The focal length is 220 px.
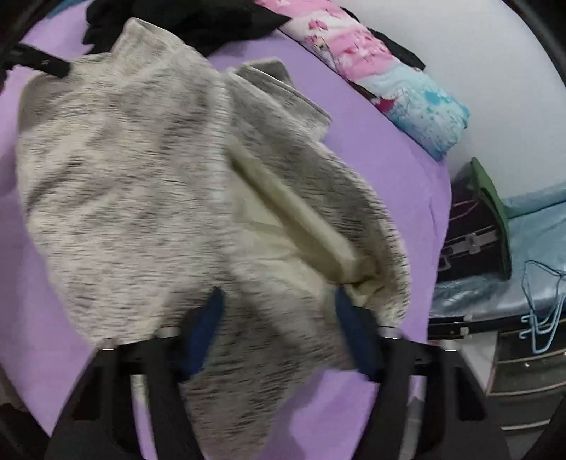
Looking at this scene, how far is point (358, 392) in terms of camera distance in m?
0.182

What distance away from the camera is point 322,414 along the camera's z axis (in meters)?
0.164

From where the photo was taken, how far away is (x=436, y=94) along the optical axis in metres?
0.432

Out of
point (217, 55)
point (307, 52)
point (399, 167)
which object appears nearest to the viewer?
point (217, 55)

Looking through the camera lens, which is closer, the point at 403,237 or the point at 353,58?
the point at 403,237

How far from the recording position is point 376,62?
0.482 m

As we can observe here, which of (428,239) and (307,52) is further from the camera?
(307,52)

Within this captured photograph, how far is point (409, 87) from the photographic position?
0.464m

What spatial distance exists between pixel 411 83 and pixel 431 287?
61.0 centimetres

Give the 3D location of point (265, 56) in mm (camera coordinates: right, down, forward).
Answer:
(-32, -441, 395)

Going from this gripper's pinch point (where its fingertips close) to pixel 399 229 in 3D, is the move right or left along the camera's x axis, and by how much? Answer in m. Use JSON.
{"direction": "right", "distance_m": 0.214}

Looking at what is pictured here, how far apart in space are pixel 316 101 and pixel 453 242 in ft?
2.042

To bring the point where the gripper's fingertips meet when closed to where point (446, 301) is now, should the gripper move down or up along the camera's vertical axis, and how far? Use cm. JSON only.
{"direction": "down", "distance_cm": 19.7}

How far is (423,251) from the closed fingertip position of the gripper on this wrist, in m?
0.363

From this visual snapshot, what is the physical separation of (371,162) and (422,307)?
29.0cm

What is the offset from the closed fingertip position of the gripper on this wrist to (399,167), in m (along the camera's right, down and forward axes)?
(0.278, -0.200, 0.303)

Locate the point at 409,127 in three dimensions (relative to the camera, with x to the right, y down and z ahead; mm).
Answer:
(405, -343, 522)

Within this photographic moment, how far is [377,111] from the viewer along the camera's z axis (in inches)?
20.96

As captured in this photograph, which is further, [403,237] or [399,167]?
[399,167]

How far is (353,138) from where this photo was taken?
40.1 cm

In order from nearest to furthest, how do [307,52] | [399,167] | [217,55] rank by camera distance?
[217,55] < [399,167] < [307,52]

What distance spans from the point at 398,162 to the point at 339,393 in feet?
1.605

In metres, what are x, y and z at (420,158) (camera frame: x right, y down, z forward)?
(0.411, -0.231, 0.507)

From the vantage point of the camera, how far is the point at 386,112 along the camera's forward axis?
535 mm

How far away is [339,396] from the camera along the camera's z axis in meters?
0.177

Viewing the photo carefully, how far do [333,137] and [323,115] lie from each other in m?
0.080

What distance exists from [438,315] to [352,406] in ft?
2.132
